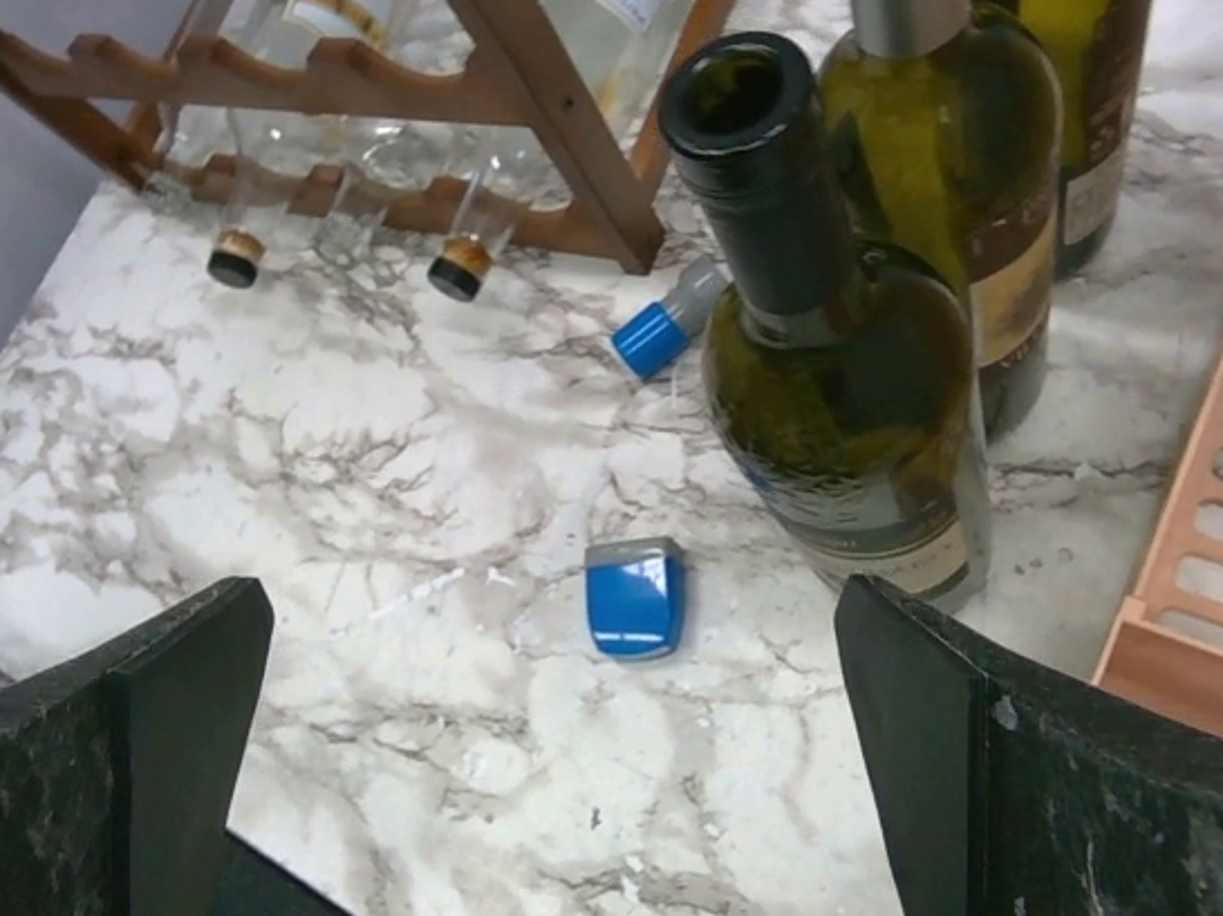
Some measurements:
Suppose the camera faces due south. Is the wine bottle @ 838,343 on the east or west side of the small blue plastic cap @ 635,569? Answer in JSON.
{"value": "west"}

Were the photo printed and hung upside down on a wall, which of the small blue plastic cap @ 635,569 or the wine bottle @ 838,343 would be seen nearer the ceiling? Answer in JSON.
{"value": "the small blue plastic cap"}

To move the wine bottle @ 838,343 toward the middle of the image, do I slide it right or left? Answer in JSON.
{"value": "left"}

